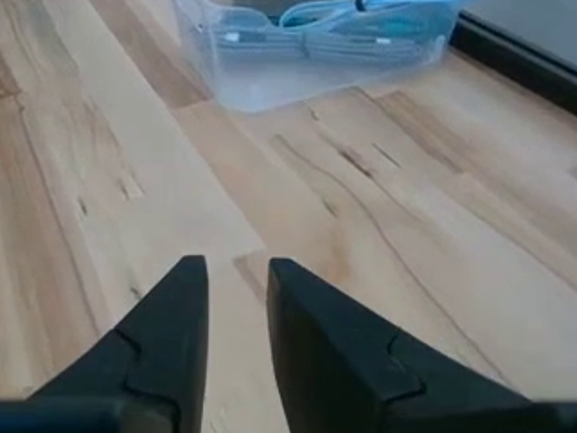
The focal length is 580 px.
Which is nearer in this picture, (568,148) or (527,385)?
(527,385)

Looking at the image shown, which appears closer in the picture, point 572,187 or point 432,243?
point 432,243

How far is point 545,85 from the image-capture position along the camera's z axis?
15.97 inches

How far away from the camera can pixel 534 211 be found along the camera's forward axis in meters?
0.331

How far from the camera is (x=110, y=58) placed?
17.81 inches

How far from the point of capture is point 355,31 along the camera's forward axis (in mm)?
386

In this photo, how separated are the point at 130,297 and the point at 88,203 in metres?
0.077

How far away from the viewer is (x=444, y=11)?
1.330 ft

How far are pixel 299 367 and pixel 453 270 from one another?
0.225 m

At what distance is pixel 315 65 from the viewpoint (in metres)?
0.392

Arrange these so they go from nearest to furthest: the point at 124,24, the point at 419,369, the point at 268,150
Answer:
the point at 419,369
the point at 268,150
the point at 124,24

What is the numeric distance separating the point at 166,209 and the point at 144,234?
0.072ft

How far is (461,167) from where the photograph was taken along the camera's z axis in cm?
35.6

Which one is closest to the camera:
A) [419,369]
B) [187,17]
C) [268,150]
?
[419,369]

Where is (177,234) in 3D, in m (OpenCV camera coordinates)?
(-0.061, 0.010, 0.312)

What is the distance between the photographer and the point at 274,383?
9.92 inches

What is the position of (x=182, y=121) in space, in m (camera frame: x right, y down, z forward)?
(-0.072, -0.064, 0.388)

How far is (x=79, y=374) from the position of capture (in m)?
0.061

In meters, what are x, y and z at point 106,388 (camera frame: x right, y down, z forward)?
(-0.019, 0.018, 0.059)

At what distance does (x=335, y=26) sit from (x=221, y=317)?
206 millimetres

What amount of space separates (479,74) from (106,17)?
0.317m

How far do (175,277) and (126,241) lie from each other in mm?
225

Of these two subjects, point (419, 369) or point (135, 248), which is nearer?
point (419, 369)
